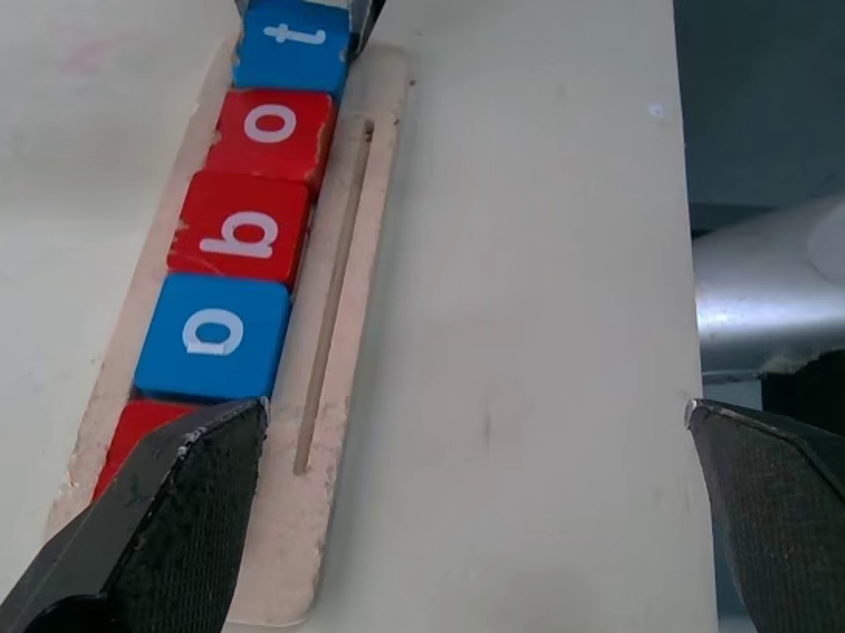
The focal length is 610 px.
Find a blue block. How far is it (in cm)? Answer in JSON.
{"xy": [212, 347], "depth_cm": 14.3}
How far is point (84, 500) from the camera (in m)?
0.13
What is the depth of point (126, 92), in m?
0.18
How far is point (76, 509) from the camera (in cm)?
13.1
